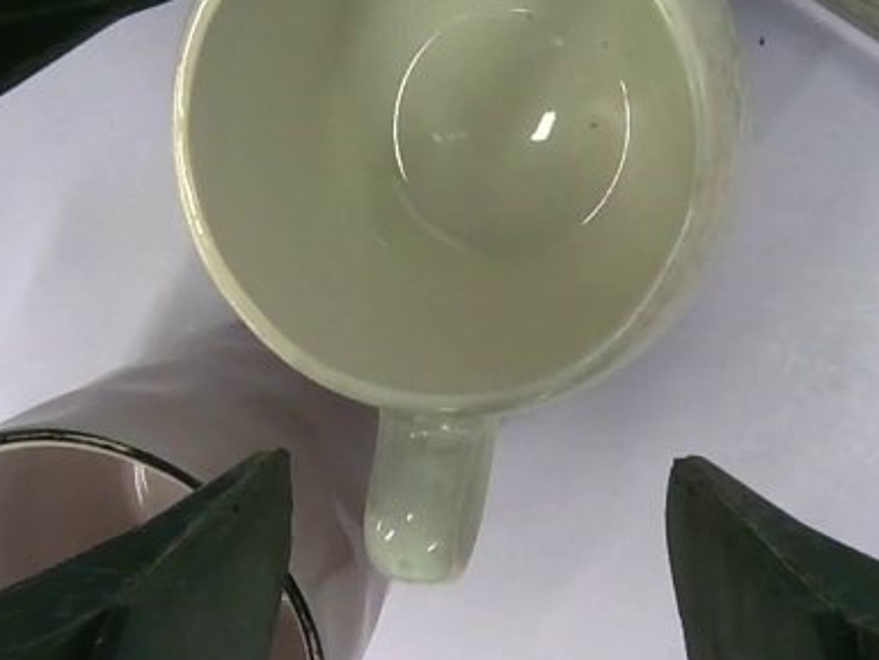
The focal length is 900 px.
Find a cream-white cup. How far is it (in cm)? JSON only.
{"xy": [458, 83], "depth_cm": 19.6}
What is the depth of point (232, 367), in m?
0.216
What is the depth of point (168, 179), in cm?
22.6
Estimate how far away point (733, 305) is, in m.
0.212
